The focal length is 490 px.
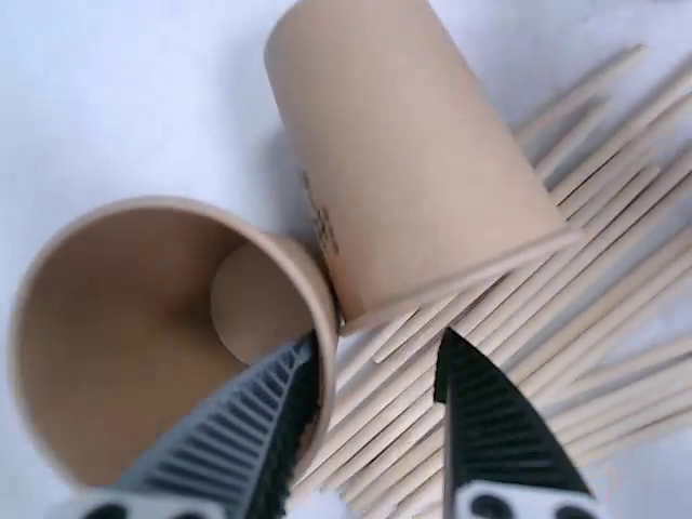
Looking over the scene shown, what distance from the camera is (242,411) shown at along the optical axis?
0.10 metres

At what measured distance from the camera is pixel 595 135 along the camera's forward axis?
175 millimetres

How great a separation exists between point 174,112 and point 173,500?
153 mm

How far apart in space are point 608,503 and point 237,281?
17.1cm

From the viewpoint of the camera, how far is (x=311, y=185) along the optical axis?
0.464ft

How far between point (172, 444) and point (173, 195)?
0.418 ft

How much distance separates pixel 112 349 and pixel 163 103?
96mm

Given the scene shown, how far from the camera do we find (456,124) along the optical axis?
0.12 meters

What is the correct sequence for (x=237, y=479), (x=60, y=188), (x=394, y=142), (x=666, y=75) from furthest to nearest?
(x=60, y=188)
(x=666, y=75)
(x=394, y=142)
(x=237, y=479)

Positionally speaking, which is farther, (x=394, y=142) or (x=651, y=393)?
(x=651, y=393)

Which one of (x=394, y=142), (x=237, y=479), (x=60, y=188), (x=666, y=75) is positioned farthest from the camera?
(x=60, y=188)

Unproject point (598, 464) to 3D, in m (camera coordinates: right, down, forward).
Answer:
(0.098, 0.079, 0.191)

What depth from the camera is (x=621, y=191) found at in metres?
0.18

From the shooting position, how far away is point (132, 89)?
0.19 meters

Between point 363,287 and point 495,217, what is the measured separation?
3.7 centimetres

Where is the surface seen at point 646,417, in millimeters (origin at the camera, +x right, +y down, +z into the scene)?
(114, 60, 186)

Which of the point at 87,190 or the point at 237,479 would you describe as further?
the point at 87,190

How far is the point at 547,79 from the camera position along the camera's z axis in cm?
17.4

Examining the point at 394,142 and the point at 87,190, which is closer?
the point at 394,142

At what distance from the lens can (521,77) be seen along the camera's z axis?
6.88 inches

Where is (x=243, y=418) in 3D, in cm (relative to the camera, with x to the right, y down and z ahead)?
(-2.1, 3.1, 9.8)

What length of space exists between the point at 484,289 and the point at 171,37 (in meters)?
0.15

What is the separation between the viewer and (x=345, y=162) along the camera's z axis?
0.13 meters
